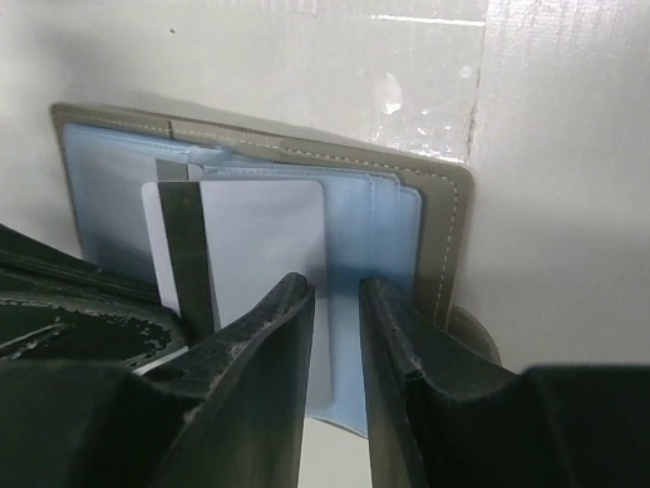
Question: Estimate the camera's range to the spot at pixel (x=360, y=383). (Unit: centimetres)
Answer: About 16.9 cm.

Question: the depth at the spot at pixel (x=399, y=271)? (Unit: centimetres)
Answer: About 14.4 cm.

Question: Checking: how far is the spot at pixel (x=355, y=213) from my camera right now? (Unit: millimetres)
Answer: About 144 mm.

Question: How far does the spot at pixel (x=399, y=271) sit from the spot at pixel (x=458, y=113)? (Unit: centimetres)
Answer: About 4.8 cm.

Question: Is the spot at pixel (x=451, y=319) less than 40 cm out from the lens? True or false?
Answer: True.

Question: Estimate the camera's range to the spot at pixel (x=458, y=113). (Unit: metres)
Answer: About 0.125 m.

